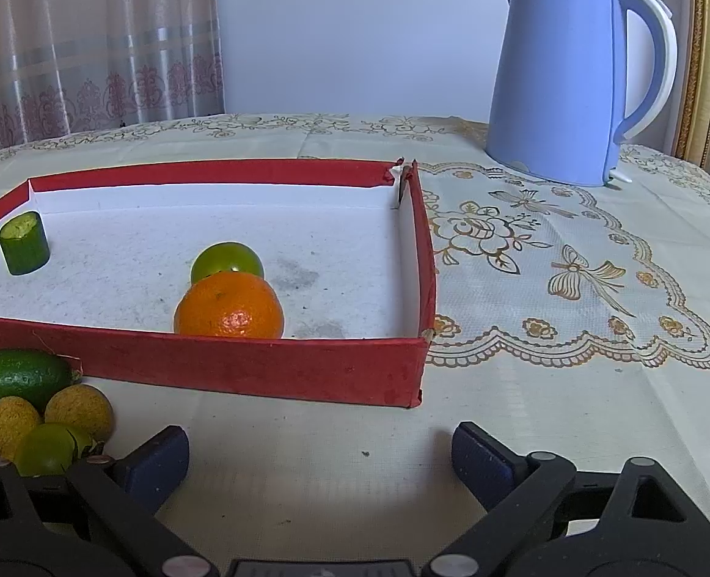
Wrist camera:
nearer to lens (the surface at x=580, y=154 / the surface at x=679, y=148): the surface at x=580, y=154
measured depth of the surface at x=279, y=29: 109.0 cm
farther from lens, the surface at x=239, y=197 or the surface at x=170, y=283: the surface at x=239, y=197
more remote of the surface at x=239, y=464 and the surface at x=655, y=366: the surface at x=655, y=366
